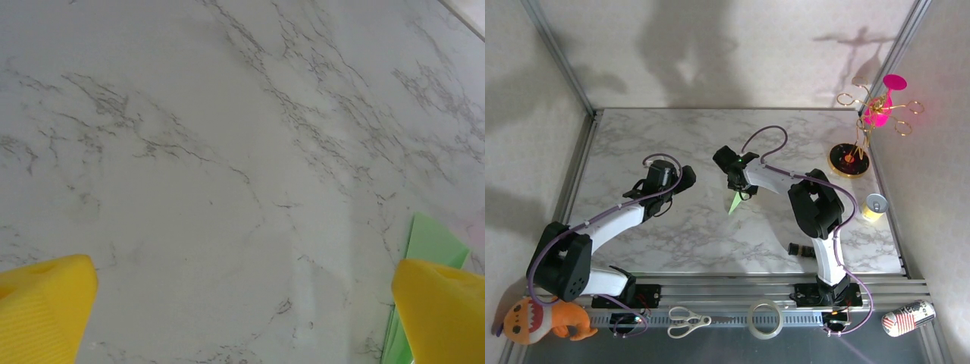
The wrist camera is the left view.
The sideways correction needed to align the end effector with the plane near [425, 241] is 0.177 m right.
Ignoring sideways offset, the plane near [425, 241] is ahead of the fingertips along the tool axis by 0.156 m.
